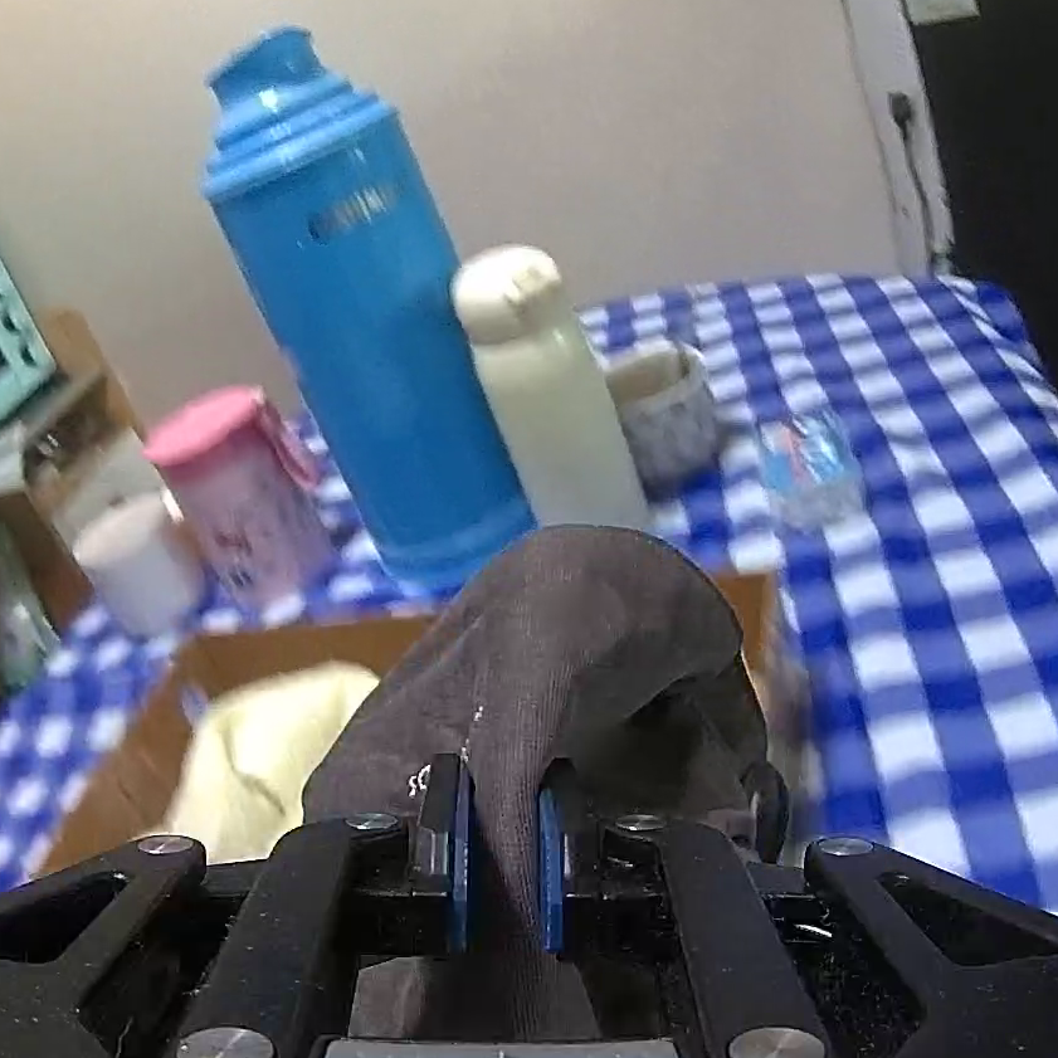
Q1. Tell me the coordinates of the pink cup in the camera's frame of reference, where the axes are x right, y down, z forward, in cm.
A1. (-17.4, -5.3, 61.5)

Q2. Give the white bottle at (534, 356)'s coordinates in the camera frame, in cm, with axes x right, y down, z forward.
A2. (1.8, -10.6, 49.6)

